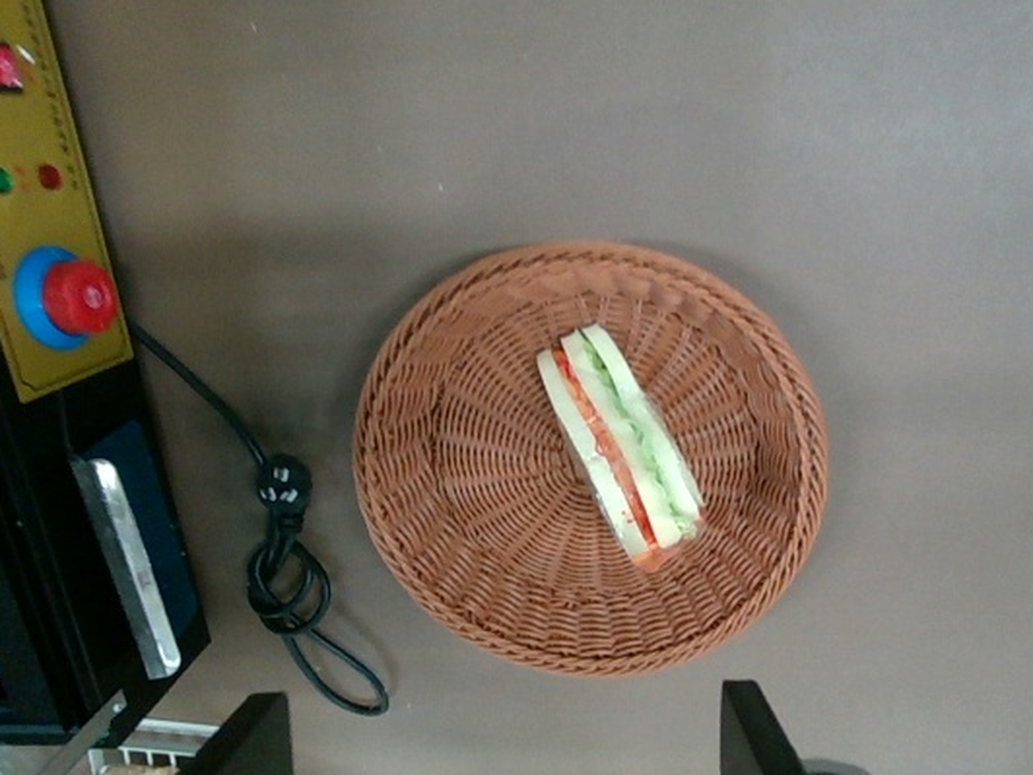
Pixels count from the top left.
Check whether the width of the round brown basket is under 10 centimetres. (Y/N)

N.

camera to the round brown basket distance pls
Answer in a sentence.

It's about 51.8 centimetres away.

